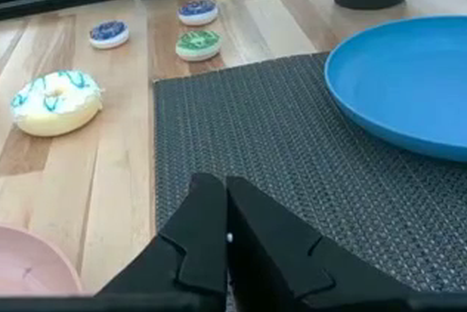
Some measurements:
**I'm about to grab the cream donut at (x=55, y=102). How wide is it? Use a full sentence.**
A gripper closing on the cream donut at (x=55, y=102) needs an opening of about 3.1 inches.

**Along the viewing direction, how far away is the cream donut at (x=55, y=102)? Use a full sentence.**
From the look of it, the cream donut at (x=55, y=102) is 16.8 inches from the camera.

